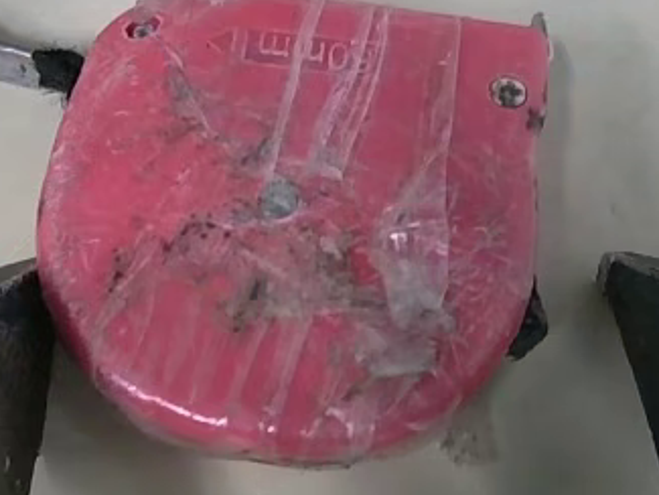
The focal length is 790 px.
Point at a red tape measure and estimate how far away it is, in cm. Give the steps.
Location: (290, 226)
Edge pixels: (39, 212), (533, 245)
Apparent size = √((533 - 39)² + (245 - 212)²) = 495 px
Real size ≈ 5.6 cm
Distance from the camera = focal length · real size / apparent size = 790 · 5.6 / 495 = 8.9 cm
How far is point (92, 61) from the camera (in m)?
0.10
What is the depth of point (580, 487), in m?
0.09
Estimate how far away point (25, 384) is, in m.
0.09
